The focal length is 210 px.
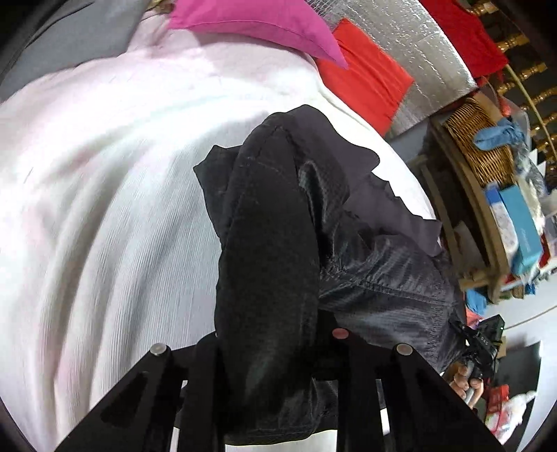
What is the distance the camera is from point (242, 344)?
0.226 feet

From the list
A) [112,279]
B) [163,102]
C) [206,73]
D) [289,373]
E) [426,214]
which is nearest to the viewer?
[289,373]

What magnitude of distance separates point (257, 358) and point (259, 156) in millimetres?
98

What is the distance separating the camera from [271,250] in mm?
89

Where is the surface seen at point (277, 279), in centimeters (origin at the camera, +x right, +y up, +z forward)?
(0.0, -1.6, 8.4)

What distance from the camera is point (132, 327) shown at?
9.9 centimetres

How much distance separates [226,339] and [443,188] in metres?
1.236

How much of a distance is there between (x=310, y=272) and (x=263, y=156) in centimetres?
6.6

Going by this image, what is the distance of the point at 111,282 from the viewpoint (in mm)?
100

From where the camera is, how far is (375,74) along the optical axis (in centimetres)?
57.9

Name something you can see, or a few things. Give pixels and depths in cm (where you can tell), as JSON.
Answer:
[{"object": "white bedcover", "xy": [104, 209], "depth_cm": 10.9}, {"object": "dark garment", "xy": [272, 243], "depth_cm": 9.0}, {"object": "wicker basket", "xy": [489, 166]}]

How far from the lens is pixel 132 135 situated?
0.448 ft

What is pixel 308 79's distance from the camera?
1.282 ft

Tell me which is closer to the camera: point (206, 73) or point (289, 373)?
point (289, 373)

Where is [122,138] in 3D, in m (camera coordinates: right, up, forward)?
(-0.132, 0.084, 0.130)

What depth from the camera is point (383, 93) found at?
0.625 metres

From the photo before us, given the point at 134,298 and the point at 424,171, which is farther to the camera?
the point at 424,171

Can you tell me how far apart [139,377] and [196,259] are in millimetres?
97
